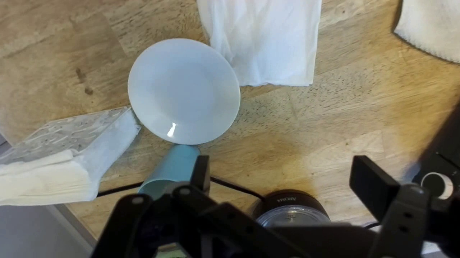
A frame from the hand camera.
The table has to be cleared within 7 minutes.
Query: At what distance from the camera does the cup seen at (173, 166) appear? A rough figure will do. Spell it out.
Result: Fourteen inches.
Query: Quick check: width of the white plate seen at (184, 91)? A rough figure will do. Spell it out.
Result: Seven inches.
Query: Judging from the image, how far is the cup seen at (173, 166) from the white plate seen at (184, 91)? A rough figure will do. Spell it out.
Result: Five inches.
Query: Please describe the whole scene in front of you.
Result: I'm looking down at a wooden table with a pale round plate, a light blue-green cup and a white napkin or tissue on it. An open clear package of white tissues or napkins lies on the left, and a black cable runs across the table. My black gripper fingers show along the bottom edge.
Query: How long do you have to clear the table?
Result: I have 7 minutes to clear the table.
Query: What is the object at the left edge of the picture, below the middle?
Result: A clear package of white tissues or napkins
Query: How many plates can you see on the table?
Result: There is one plate on the table.
